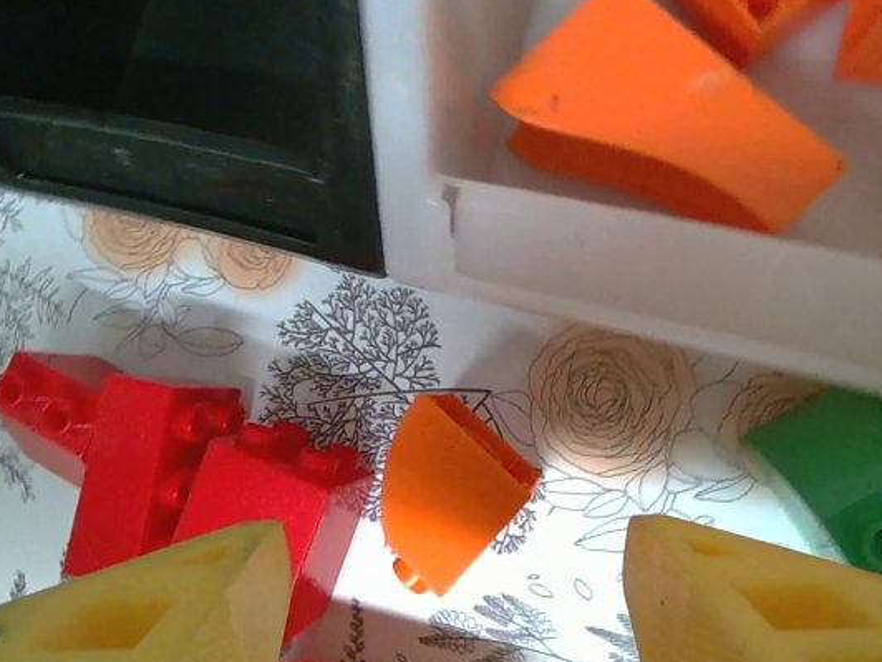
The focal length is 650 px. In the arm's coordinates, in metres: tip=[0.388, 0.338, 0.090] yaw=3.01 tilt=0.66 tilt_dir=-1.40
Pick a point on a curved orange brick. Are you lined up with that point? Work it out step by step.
Curved orange brick: pixel (448, 488)
Spot straight below the gripper: (499, 512)
Offset right in the picture ≈ -0.010 m
Offset up in the picture ≈ 0.005 m
Picture right, in the arm's axes = (cos(yaw), sin(yaw)) = (cos(3.01), sin(3.01)) = (-0.991, 0.131)
Picture up, in the arm's axes = (-sin(yaw), cos(yaw)) = (-0.131, -0.991)
Move = offset right × picture right + offset up × picture up = -0.010 × (-0.991, 0.131) + 0.005 × (-0.131, -0.991) = (0.009, -0.006) m
Goal = tip + move = (0.388, 0.338) + (0.009, -0.006) = (0.397, 0.332) m
Distance to move = √(0.009² + (-0.006)²) = 0.011 m
Lined up (within 0.02 m)? 0.011 < 0.02, so yes
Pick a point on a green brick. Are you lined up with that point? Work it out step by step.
Green brick: pixel (867, 477)
Spot straight below the gripper: (499, 512)
Offset right in the picture ≈ 0.071 m
Offset up in the picture ≈ 0.006 m
Picture right, in the arm's axes = (cos(yaw), sin(yaw)) = (cos(3.01), sin(3.01)) = (-0.991, 0.131)
Picture up, in the arm's axes = (-sin(yaw), cos(yaw)) = (-0.131, -0.991)
Move = offset right × picture right + offset up × picture up = 0.071 × (-0.991, 0.131) + 0.006 × (-0.131, -0.991) = (-0.071, 0.003) m
Goal = tip + move = (0.388, 0.338) + (-0.071, 0.003) = (0.317, 0.341) m
Distance to move = √((-0.071)² + 0.003²) = 0.071 m
Lined up (within 0.02 m)? 0.071 ≥ 0.02, so no
